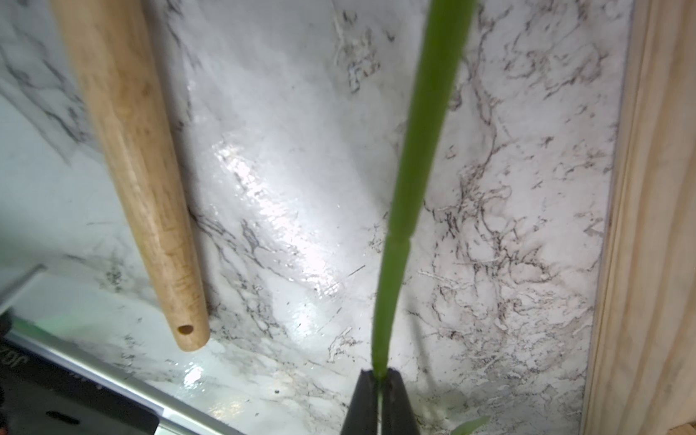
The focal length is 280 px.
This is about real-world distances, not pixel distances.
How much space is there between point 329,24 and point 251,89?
0.031 metres

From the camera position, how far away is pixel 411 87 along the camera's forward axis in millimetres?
97

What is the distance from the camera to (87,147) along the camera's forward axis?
101 millimetres

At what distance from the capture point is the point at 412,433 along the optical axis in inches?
2.55

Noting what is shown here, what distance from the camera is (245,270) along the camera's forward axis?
13.2cm

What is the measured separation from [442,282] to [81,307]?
6.64 inches

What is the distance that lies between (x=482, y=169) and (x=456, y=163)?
13mm

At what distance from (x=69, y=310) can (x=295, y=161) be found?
0.399 ft

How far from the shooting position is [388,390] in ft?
0.263

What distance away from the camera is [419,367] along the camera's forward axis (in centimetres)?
18.4

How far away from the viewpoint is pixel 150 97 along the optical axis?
84 mm

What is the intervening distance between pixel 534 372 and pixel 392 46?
0.793 ft

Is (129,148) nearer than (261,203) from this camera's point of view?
Yes

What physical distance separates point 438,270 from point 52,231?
0.528 ft

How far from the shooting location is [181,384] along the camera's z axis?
0.556ft

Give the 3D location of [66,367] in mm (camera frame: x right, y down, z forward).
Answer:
(-138, 69, 150)

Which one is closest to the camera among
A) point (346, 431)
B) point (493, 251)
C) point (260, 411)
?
point (346, 431)

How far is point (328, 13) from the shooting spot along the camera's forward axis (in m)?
0.086

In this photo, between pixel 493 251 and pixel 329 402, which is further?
pixel 329 402

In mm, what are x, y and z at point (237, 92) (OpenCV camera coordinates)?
(-35, -38, 95)

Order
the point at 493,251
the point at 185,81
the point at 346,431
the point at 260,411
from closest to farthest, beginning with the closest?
1. the point at 346,431
2. the point at 185,81
3. the point at 493,251
4. the point at 260,411

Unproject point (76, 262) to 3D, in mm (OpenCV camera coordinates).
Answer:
(-108, 17, 123)

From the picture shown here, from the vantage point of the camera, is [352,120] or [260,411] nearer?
[352,120]
